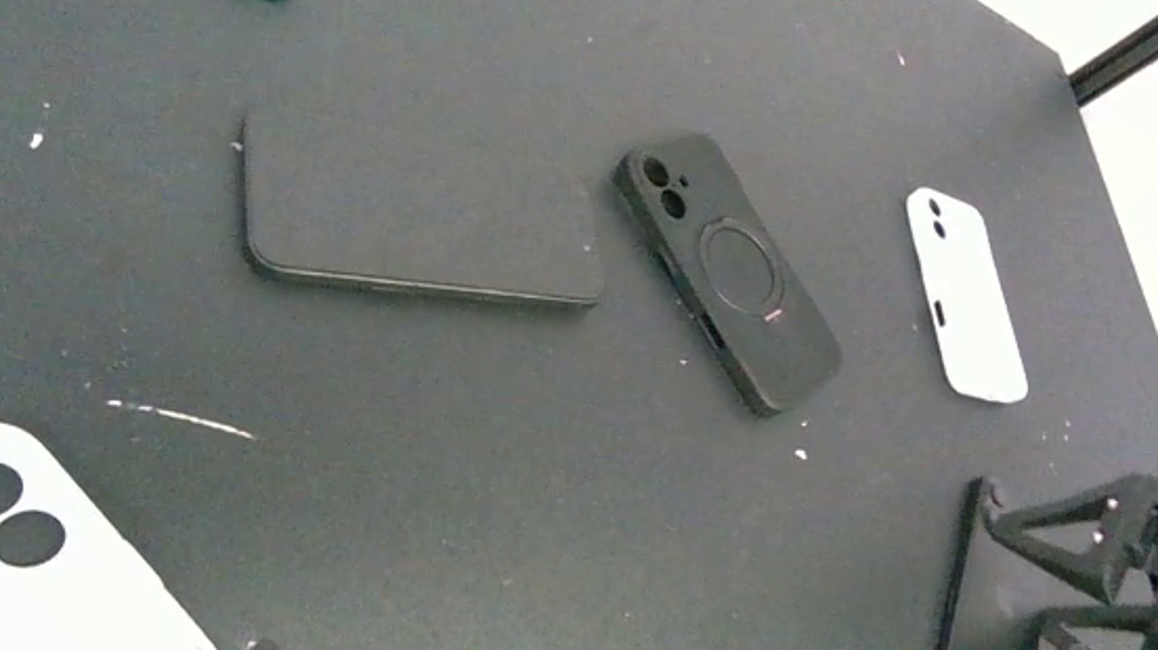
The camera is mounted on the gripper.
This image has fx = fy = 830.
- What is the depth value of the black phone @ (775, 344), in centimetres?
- 42 centimetres
